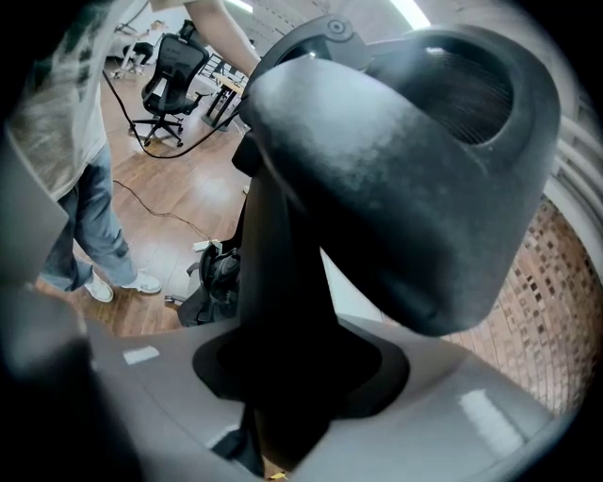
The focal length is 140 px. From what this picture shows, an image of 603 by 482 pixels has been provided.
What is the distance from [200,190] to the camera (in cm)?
115.1

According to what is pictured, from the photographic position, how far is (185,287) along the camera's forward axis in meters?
0.741

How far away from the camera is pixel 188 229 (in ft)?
3.036

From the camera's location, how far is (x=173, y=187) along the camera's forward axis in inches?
37.43

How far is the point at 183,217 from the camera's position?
923 mm
